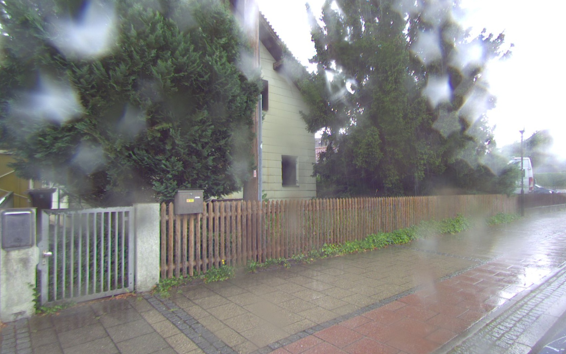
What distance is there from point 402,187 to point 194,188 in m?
8.11

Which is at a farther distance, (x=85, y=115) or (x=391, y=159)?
(x=391, y=159)

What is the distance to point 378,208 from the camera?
7547mm

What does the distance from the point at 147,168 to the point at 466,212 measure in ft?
32.6

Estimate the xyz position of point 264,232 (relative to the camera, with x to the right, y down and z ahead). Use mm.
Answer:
(-369, 1075, 6694)

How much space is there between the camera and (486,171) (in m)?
12.7

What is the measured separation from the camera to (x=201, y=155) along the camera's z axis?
16.1 feet

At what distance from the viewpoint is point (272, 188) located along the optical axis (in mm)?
12027

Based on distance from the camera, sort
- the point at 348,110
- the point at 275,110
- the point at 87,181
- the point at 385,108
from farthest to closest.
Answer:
the point at 275,110 → the point at 348,110 → the point at 385,108 → the point at 87,181

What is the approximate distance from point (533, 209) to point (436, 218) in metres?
9.60

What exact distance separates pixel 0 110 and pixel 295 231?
5157 mm

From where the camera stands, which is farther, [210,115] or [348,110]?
[348,110]

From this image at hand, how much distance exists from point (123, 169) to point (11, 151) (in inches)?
94.9

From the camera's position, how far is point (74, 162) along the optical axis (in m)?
4.42

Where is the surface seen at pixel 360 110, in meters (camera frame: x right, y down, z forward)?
(2.37, -1.94, 10.13)

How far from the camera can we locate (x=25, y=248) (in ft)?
17.7

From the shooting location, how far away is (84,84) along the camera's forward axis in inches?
151

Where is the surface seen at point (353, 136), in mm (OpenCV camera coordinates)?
(1915, -1058, 9045)

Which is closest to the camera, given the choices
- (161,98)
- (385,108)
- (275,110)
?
(161,98)

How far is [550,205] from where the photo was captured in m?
17.1

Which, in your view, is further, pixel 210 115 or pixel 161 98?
pixel 210 115

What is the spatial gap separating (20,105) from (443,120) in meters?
9.74

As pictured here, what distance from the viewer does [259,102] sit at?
5696 millimetres
